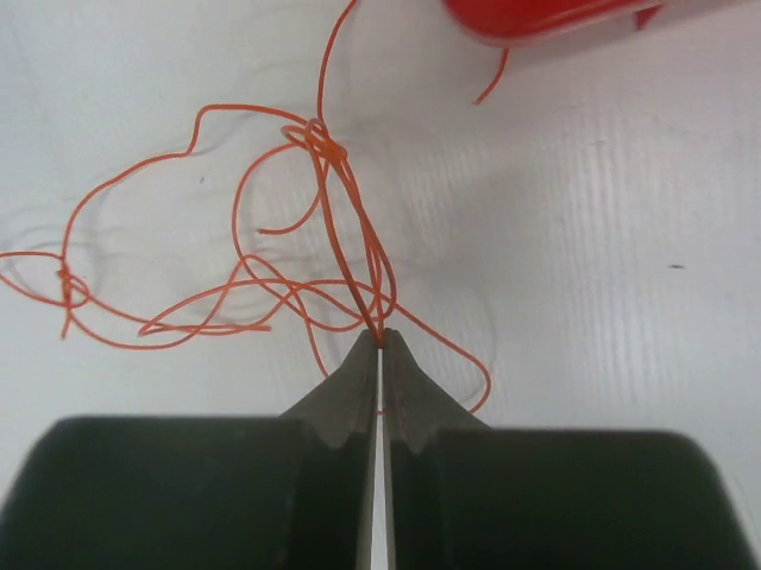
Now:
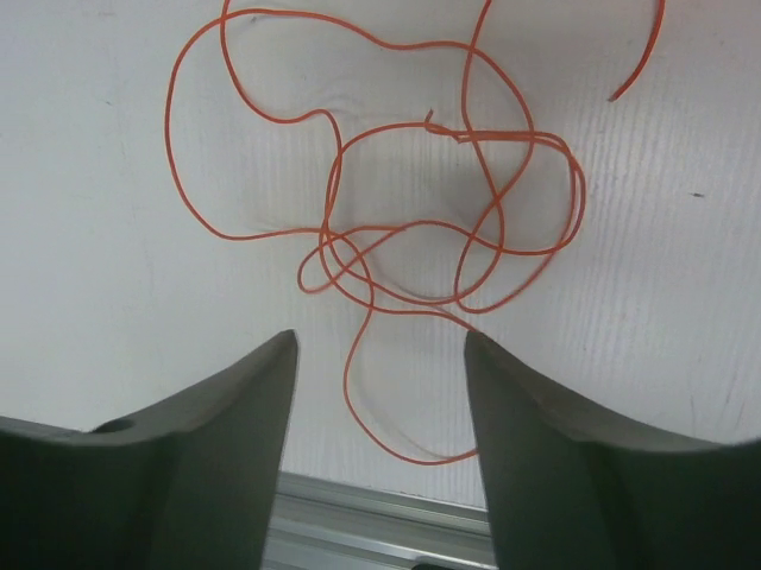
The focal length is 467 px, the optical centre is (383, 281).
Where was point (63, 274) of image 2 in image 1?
hidden
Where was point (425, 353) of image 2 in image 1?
hidden
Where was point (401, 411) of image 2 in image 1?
hidden
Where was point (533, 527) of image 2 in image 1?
on the gripper
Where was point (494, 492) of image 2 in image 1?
on the gripper
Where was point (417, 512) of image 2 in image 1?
out of view
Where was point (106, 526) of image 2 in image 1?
on the gripper
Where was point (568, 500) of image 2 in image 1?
on the gripper
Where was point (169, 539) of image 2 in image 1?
on the gripper
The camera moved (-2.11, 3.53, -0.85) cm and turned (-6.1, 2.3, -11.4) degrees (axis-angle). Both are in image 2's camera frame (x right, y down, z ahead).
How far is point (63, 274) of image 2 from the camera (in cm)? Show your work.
In image 1: hidden, so can't triangulate
Depth by eye ≈ 30.2 cm
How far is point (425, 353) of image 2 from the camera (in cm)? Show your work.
In image 1: hidden, so can't triangulate
Depth by eye ≈ 25.3 cm
